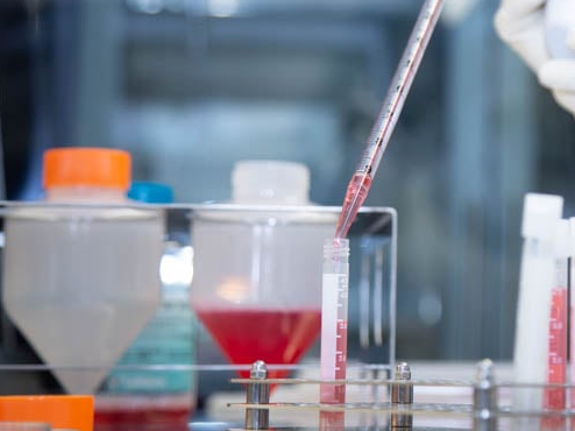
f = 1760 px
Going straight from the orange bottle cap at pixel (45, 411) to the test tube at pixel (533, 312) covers 11.1 inches.
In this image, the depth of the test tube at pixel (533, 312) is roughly 35.4 inches.
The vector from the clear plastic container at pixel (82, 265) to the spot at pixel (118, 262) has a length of 0.9 inches.
